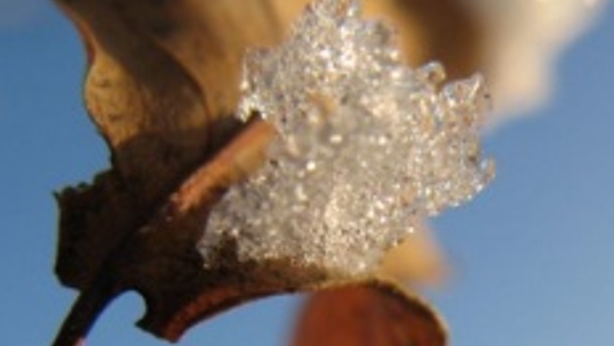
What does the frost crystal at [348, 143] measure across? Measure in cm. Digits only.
1.2

